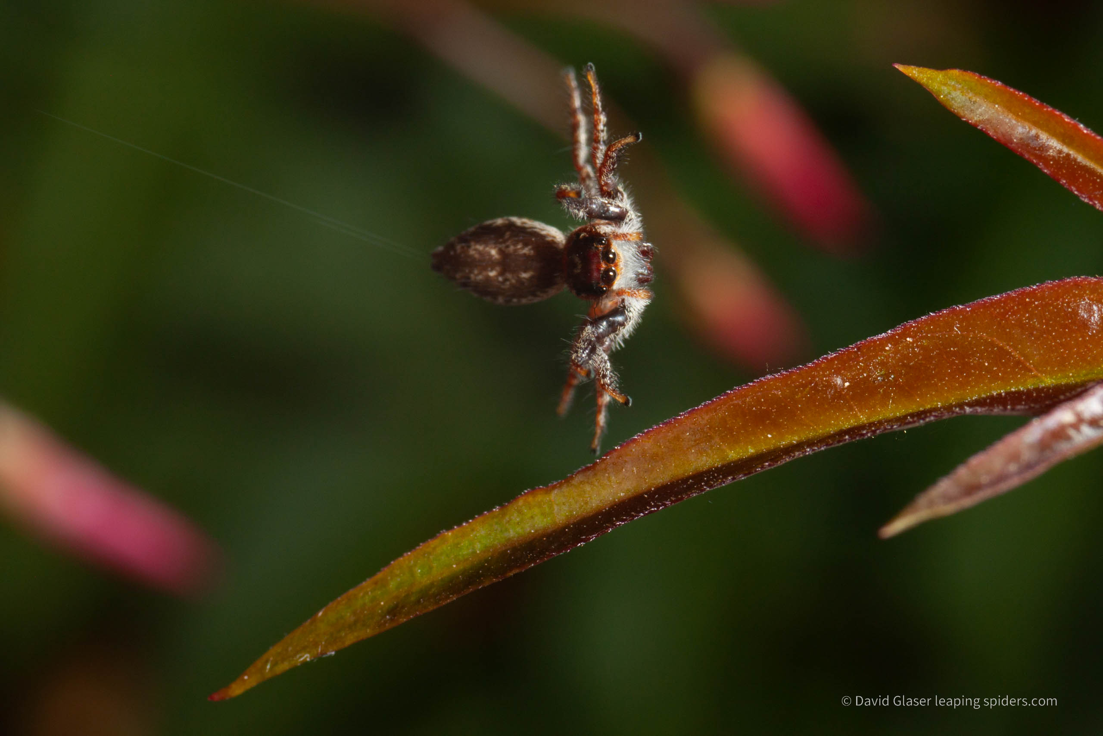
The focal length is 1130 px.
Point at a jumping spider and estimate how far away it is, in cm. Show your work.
Location: (568, 256)
Edge pixels: (571, 71), (591, 448)
Apparent size = sqrt((591 - 571)^2 + (448 - 71)^2) = 378 px
Physical size: about 1.0 cm
Depth = focal length * physical size / apparent size = 1130 * 1.0 / 378 = 3.0 cm
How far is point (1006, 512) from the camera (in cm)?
3.6
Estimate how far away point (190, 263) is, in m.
0.040
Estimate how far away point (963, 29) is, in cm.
3.9
